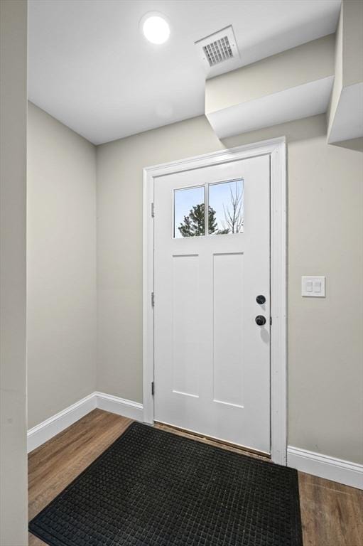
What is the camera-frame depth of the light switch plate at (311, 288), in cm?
165.0
